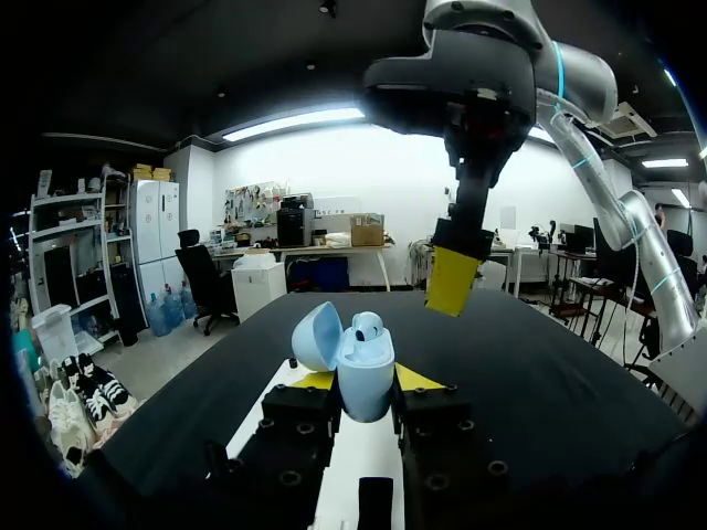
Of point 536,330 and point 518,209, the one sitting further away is point 518,209.
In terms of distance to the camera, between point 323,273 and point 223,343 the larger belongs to point 323,273.
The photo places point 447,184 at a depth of 2.80 m.
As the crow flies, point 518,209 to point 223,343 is 3.53 m.
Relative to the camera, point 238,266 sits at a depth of 2.05 m.
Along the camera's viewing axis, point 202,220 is 2.90 m out.
